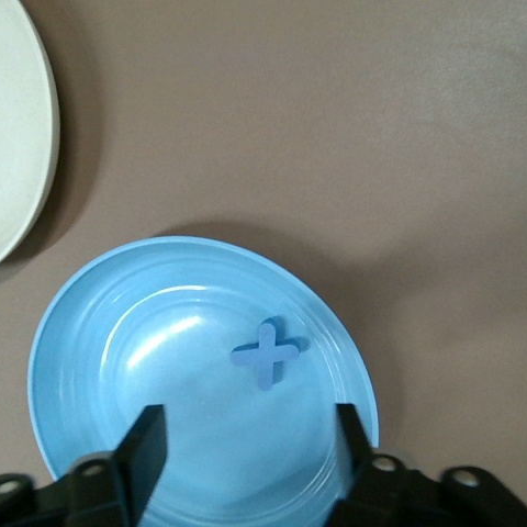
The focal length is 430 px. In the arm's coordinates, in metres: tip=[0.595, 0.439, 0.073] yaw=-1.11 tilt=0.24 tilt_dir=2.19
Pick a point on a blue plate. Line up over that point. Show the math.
Blue plate: at (195, 326)
Where the gripper would land: (284, 359)
Offset right in the image ≈ -0.052 m
Offset up in the image ≈ 0.014 m
Image right, in the arm's axes = (cos(yaw), sin(yaw)) = (cos(-1.11), sin(-1.11)) = (0.445, -0.896)
Image up, in the arm's axes = (-sin(yaw), cos(yaw)) = (0.896, 0.445)
Move = offset right × image right + offset up × image up = -0.052 × (0.445, -0.896) + 0.014 × (0.896, 0.445) = (-0.011, 0.053) m
Target = tip + move = (0.595, 0.439) + (-0.011, 0.053) = (0.584, 0.492) m
Distance to move = √((-0.011)² + 0.053²) = 0.054 m
Lined up before the move (within 0.02 m)? 0.054 ≥ 0.02, so no
